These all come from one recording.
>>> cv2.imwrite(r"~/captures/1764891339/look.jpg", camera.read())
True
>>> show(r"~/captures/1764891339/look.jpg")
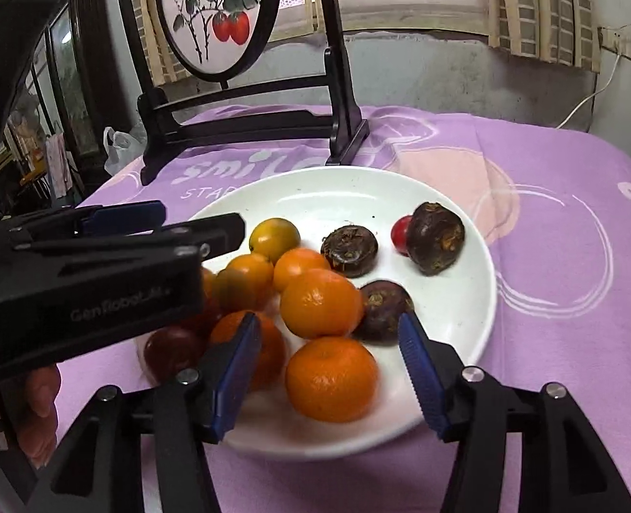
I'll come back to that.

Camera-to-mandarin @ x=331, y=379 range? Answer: 5 in
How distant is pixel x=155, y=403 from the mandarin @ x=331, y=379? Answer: 3 in
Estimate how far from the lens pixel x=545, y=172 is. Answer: 10 in
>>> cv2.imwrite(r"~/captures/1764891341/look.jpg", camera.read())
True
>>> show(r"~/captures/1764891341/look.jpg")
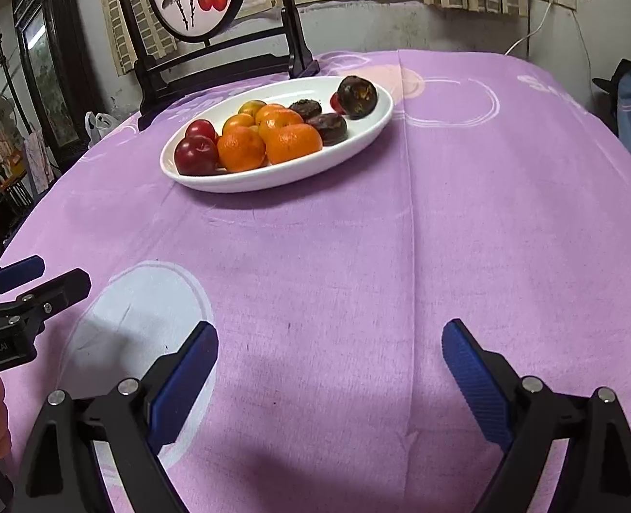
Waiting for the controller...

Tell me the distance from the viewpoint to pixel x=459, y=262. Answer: 6 in
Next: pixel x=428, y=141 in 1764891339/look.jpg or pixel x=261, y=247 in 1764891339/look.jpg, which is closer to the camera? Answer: pixel x=261, y=247 in 1764891339/look.jpg
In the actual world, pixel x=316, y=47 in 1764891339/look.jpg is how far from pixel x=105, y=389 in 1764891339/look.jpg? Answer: 40 in
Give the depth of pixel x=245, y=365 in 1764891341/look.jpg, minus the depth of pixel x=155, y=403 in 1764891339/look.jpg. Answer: 3 in
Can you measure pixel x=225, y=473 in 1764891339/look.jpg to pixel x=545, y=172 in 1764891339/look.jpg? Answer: 15 in
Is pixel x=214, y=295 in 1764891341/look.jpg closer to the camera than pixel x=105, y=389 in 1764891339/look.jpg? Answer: nope
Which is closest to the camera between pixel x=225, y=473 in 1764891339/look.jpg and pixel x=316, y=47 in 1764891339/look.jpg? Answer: pixel x=225, y=473 in 1764891339/look.jpg
